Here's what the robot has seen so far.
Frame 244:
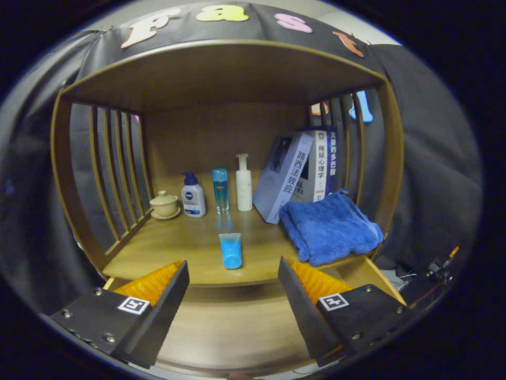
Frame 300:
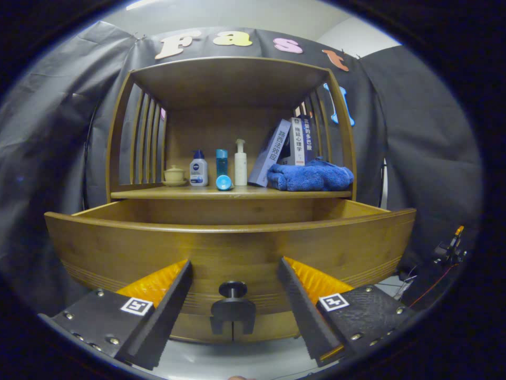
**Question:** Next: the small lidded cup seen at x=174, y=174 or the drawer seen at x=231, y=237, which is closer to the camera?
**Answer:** the drawer

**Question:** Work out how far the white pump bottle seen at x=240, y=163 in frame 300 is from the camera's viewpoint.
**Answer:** around 605mm

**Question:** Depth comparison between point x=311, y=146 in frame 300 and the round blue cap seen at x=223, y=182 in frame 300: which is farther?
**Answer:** point x=311, y=146 in frame 300

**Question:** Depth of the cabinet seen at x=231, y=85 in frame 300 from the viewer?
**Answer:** around 458mm

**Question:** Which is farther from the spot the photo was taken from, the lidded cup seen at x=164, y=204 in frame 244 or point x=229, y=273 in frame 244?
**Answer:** the lidded cup seen at x=164, y=204 in frame 244

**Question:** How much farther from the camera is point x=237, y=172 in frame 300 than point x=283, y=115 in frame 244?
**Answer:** 110mm

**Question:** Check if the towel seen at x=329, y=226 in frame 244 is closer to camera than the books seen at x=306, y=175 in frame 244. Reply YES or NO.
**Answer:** YES

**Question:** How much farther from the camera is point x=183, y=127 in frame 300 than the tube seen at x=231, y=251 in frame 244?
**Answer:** 361mm

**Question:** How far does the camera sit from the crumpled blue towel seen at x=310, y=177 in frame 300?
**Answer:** around 330mm

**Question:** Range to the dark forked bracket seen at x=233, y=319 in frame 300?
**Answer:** around 101mm

